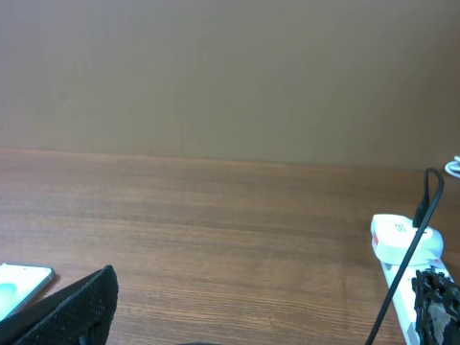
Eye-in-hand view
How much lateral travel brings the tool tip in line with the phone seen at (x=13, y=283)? 26.7cm left
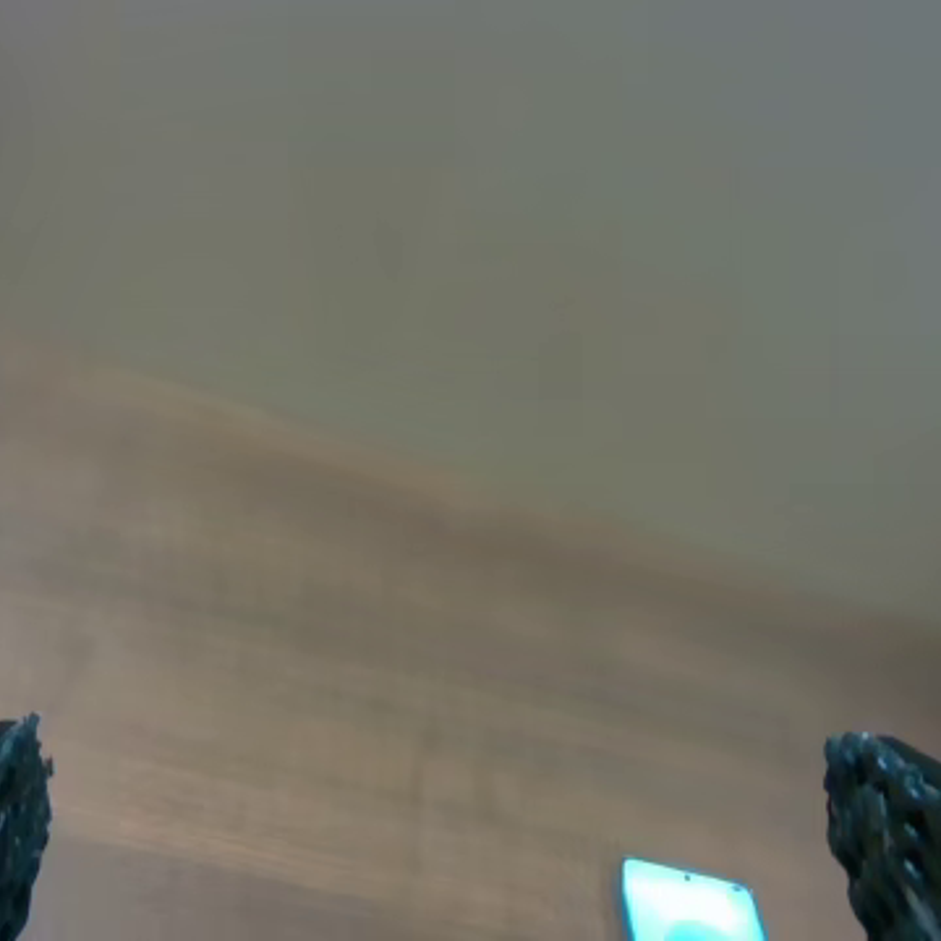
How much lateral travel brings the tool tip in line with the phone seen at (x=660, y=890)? 9.3cm right
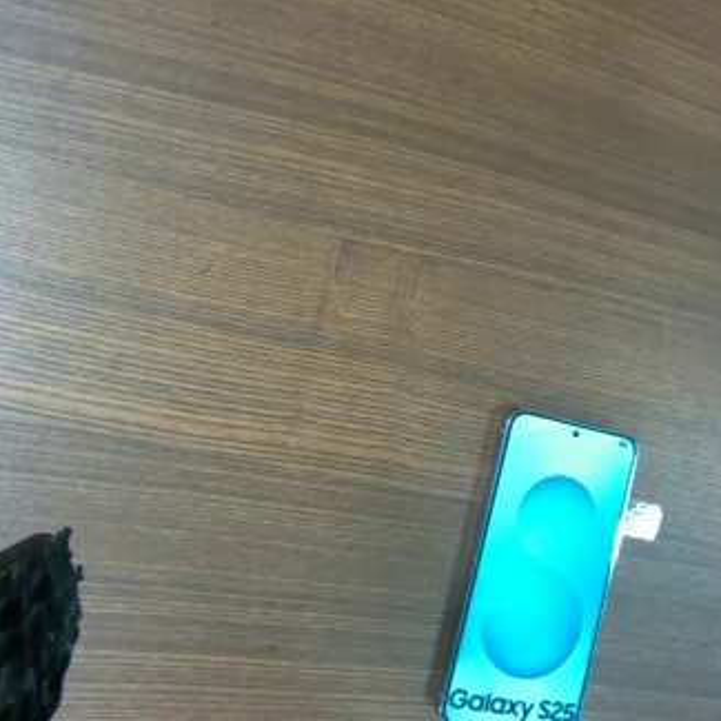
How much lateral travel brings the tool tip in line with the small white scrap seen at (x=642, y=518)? 11.0cm right
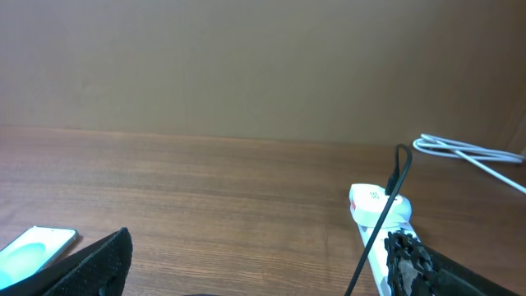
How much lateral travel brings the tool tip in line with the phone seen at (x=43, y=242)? 26.7cm left
